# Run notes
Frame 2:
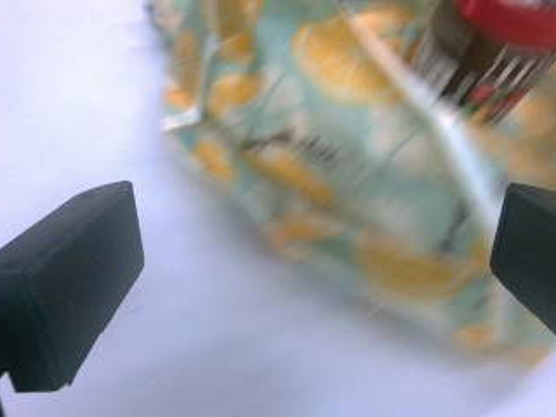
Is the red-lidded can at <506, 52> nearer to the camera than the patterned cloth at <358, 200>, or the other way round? the patterned cloth
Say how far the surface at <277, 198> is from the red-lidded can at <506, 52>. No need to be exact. 13 cm
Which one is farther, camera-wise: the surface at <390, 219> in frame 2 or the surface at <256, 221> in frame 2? the surface at <256, 221> in frame 2
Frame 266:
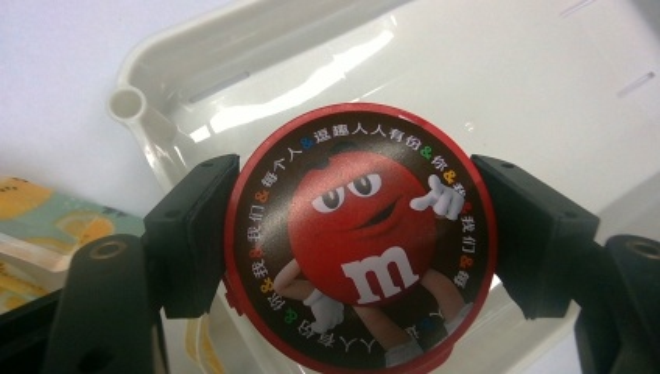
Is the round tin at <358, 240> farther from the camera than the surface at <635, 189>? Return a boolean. false
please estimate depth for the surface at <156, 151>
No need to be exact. 14 cm
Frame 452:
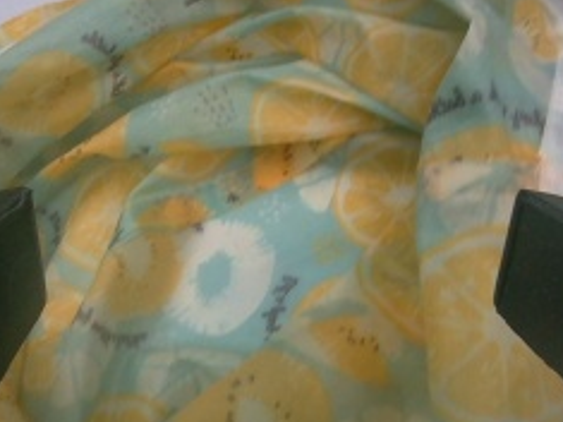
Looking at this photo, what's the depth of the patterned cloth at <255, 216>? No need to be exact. 21 cm
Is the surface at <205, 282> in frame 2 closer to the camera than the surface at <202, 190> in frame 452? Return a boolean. true
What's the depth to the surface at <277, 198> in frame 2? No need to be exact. 17 cm
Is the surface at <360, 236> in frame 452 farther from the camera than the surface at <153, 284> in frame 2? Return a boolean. true
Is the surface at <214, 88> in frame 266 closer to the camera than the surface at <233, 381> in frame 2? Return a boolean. false
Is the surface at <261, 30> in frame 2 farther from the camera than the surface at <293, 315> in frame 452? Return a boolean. false
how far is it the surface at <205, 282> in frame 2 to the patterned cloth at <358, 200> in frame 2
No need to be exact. 7 cm
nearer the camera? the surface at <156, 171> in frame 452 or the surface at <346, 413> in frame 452 the surface at <346, 413> in frame 452
